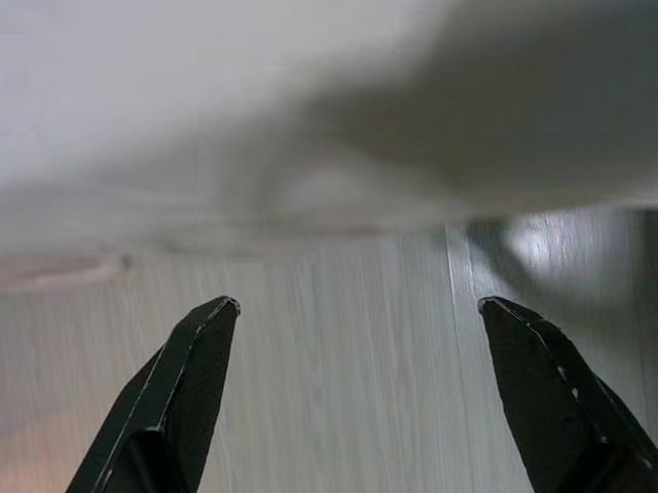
[INFO] the spot at pixel (468, 362) camera range: 48.3 centimeters.
[INFO] distance camera to the pale wood floor @ (339, 390): 55.6 centimeters.
[INFO] farther one between the spot at pixel (197, 397) and the spot at pixel (548, 229): The spot at pixel (548, 229).
[INFO] the spot at pixel (553, 277) or the spot at pixel (549, 355) farther away: The spot at pixel (553, 277).
[INFO] more distant: the spot at pixel (99, 449) or the spot at pixel (586, 291): The spot at pixel (586, 291).
